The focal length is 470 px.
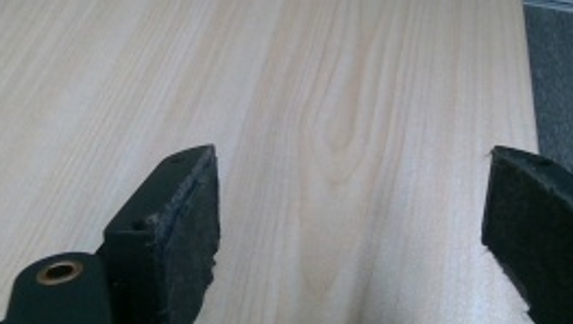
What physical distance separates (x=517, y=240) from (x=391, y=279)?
59mm

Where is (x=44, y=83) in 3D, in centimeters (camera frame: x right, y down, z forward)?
(-9.2, -3.0, 18.5)

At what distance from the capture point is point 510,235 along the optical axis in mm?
91

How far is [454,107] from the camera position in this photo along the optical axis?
17.8cm

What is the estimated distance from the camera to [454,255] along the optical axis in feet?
0.478

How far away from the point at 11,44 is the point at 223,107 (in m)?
0.094

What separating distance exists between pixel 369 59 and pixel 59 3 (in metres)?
0.137

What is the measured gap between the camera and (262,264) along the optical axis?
145mm

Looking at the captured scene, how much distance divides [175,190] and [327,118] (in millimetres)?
102

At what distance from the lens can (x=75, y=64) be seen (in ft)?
0.625

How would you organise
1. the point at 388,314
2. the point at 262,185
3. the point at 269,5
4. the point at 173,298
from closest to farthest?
the point at 173,298, the point at 388,314, the point at 262,185, the point at 269,5

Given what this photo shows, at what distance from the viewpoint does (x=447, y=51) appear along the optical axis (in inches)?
7.67

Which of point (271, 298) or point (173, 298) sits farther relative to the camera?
point (271, 298)

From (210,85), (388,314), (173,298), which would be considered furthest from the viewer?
(210,85)

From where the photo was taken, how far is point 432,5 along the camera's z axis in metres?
0.210

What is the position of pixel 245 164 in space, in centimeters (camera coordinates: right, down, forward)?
(-1.4, 0.1, 16.5)

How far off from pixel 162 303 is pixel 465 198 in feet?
0.381

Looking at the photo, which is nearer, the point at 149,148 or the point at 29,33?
the point at 149,148

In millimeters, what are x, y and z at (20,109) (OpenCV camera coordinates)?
(-97, -19, 178)

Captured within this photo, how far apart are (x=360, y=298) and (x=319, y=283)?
0.51 inches

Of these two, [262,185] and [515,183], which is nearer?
[515,183]

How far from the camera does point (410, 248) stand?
147mm

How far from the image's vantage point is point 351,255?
0.480 ft
